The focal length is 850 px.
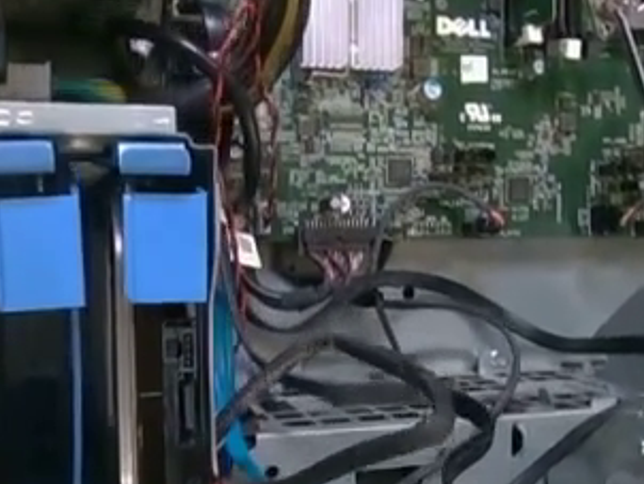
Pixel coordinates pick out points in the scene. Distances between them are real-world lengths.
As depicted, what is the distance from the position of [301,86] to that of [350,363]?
0.12m

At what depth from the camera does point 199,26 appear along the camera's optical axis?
0.33m

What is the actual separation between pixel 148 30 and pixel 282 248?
0.12 meters

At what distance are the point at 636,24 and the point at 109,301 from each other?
294 mm

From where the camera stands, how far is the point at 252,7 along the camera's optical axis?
289 millimetres

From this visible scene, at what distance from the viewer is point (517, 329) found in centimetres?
38.7

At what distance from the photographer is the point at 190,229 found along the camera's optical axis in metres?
0.20

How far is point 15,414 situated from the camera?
0.32 meters

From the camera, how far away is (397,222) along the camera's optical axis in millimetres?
368

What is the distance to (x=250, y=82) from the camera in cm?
29.1

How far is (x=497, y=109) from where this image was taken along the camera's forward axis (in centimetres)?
38.5

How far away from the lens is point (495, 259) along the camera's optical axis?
39.7cm

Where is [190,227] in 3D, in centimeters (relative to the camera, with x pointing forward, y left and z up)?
(20.3, 3.2, 0.3)

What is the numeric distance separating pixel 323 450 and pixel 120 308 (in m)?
0.10

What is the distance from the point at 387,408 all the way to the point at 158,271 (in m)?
0.14

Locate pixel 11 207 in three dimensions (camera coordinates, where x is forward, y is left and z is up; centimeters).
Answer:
(19.0, 7.1, 0.8)

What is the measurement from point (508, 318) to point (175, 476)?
0.721 feet

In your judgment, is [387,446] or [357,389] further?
[357,389]

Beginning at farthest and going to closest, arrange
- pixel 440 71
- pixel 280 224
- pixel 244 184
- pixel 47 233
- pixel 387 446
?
pixel 440 71 → pixel 280 224 → pixel 244 184 → pixel 387 446 → pixel 47 233

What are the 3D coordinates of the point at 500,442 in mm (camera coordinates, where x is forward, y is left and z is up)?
(296, -62, -70)

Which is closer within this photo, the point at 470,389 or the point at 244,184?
the point at 244,184

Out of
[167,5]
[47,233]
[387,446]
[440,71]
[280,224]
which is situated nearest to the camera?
[47,233]

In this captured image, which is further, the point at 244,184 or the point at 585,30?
the point at 585,30
